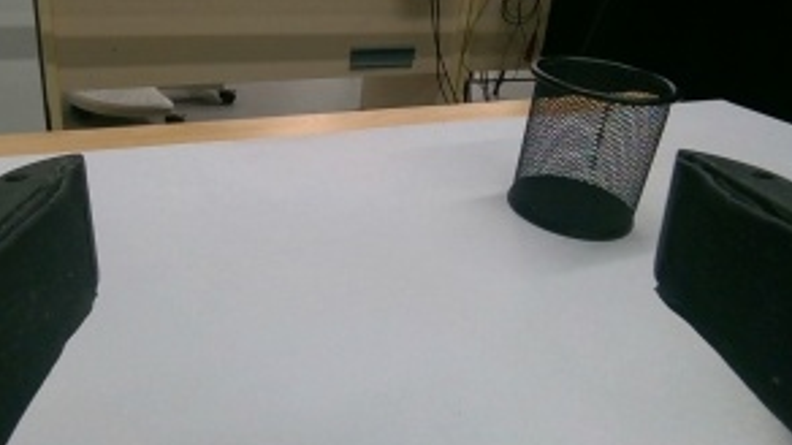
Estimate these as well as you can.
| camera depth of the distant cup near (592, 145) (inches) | 13.9 |
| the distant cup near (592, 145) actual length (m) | 0.128 |
